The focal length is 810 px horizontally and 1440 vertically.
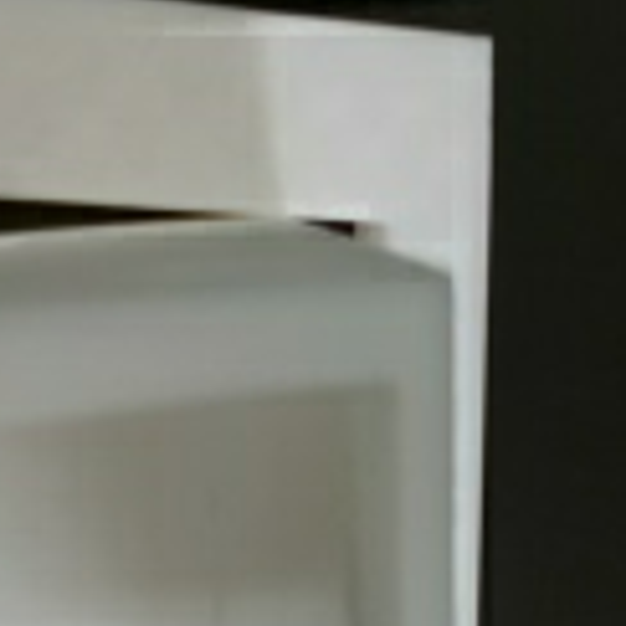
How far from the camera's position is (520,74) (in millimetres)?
186

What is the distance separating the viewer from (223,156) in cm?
14.8

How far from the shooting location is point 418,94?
153 millimetres

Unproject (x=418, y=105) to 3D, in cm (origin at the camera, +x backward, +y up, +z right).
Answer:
(-15.3, 2.2, 2.0)

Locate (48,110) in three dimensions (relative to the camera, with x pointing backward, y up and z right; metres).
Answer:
(-0.142, 0.019, -0.045)

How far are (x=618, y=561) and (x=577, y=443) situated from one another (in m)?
0.020

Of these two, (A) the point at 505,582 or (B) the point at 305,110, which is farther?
(A) the point at 505,582

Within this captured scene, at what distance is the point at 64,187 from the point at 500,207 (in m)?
0.097

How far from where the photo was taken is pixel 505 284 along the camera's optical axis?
0.188 m

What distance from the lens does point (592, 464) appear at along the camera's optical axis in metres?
0.193

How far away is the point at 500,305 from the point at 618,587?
2.00 inches

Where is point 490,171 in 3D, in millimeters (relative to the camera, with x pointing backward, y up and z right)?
(-186, 18, 41)

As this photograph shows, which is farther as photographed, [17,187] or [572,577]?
[572,577]

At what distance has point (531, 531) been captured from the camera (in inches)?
7.55

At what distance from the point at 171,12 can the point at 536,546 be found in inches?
4.33

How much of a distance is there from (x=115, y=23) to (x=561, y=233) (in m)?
0.105

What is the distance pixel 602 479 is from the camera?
7.64 inches

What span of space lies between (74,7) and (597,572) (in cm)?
13.8

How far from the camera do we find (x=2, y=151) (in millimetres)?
141

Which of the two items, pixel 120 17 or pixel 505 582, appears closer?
pixel 120 17

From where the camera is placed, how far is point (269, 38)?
0.485 ft
